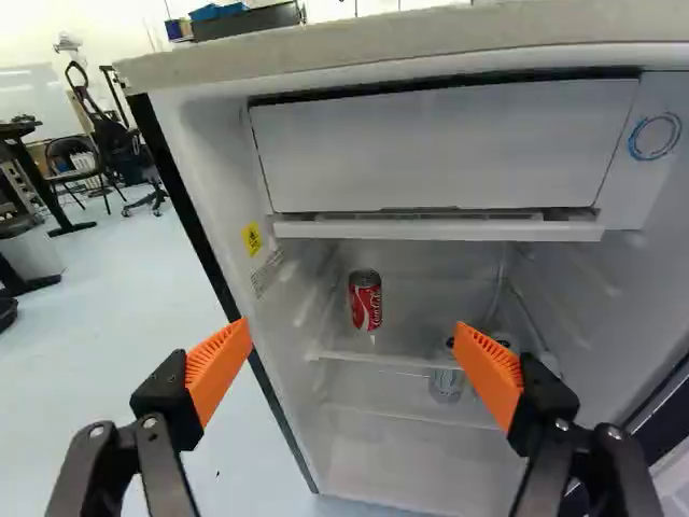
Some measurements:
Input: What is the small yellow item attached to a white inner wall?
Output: It is a yellow label or sticker.
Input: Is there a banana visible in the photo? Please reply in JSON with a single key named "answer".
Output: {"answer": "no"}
Input: Is it the case that the red can at pixel [366, 299] is closer to the camera than the fridge at pixel [441, 142]? (Y/N)
Output: N
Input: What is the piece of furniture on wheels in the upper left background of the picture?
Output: It is an office chair.
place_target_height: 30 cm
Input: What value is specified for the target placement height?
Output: 30 cm
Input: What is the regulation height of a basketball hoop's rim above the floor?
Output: 10 feet (about 3.05 metres)
